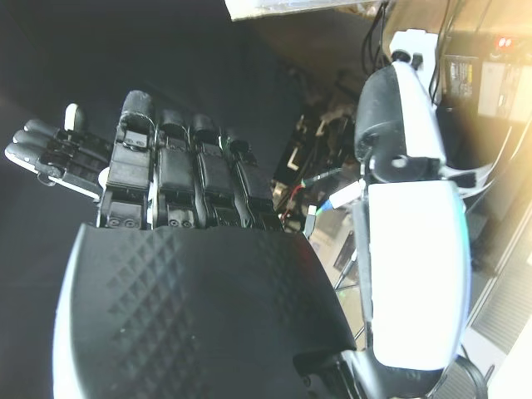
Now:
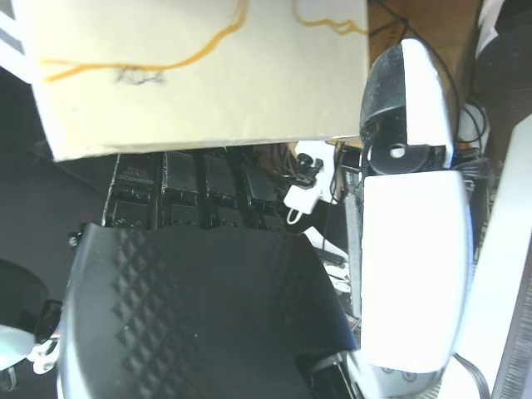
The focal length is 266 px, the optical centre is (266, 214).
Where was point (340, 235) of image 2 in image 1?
hidden
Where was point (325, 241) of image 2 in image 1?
hidden
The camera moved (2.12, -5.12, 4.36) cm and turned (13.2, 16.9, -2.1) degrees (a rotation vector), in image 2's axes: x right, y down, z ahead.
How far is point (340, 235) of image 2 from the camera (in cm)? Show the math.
Same point in image 1: hidden, so can't triangulate
Depth by eye ~ 72.1 cm
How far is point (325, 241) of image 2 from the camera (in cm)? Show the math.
Same point in image 1: hidden, so can't triangulate
Depth by eye ~ 76.0 cm
